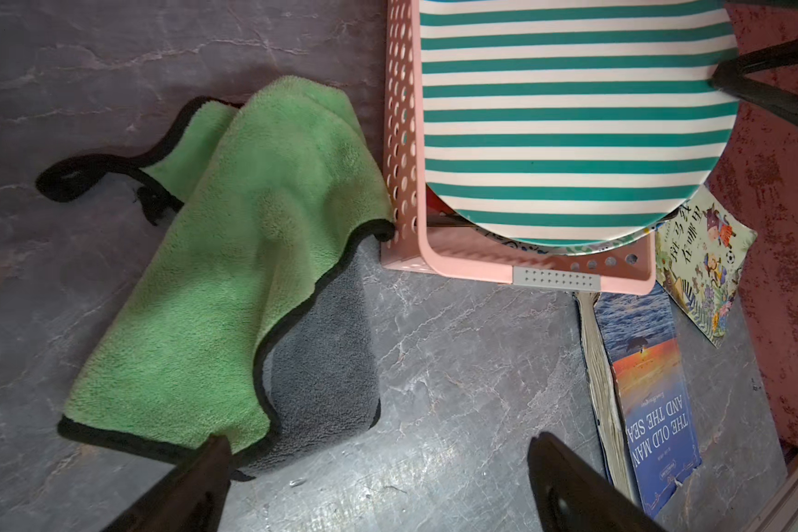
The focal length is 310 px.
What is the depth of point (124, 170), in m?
0.186
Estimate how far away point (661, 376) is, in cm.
34.1
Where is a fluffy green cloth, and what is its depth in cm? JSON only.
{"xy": [271, 171], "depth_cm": 19.9}
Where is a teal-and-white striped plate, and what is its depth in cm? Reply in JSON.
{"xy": [578, 119], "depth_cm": 23.6}
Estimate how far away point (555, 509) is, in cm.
8.3
